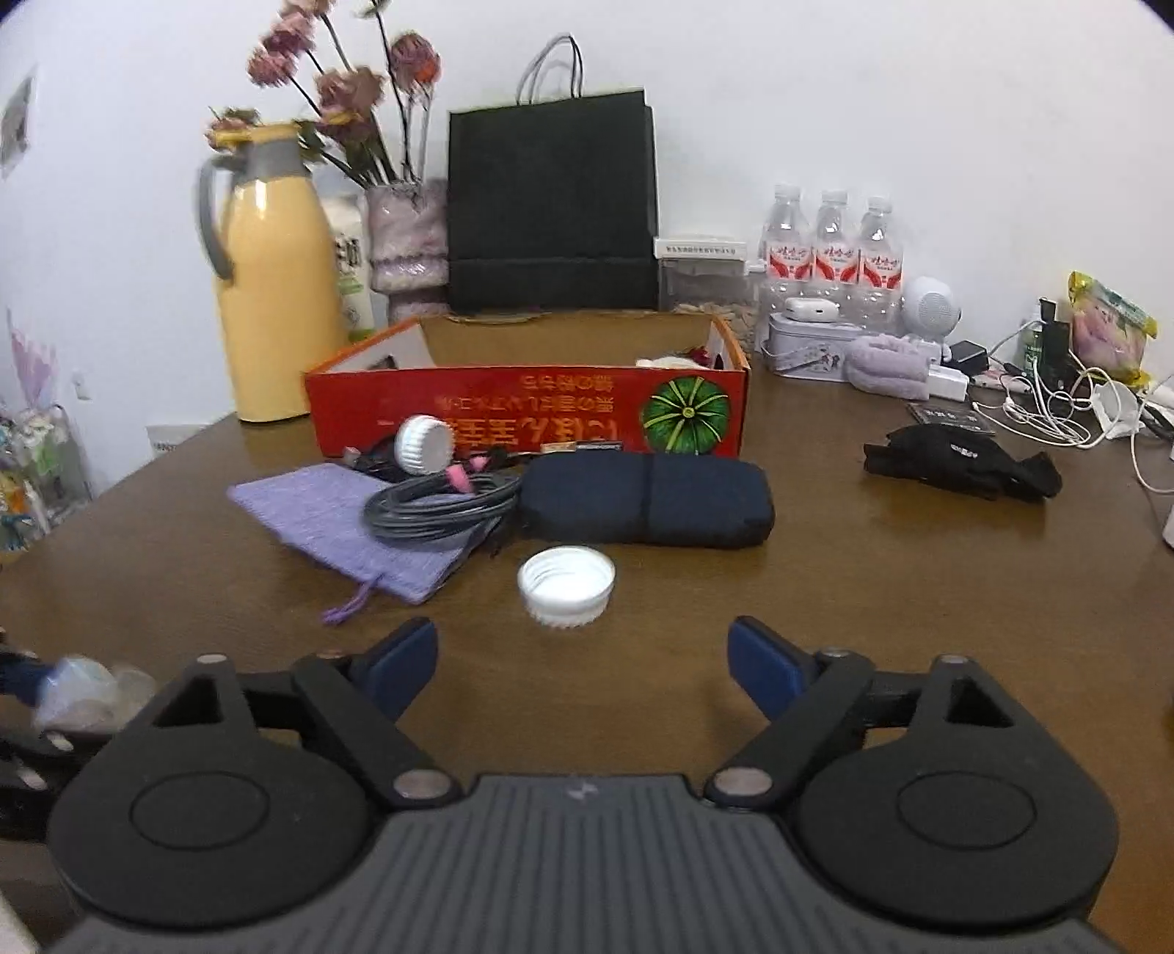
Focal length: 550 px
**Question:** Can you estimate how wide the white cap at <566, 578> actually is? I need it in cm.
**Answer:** around 4.2 cm

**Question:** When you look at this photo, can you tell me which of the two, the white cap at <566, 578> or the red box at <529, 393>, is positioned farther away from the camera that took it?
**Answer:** the red box

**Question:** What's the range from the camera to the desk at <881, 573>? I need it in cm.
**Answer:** around 25.2 cm

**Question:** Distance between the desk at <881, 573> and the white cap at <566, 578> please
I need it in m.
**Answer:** around 0.162 m

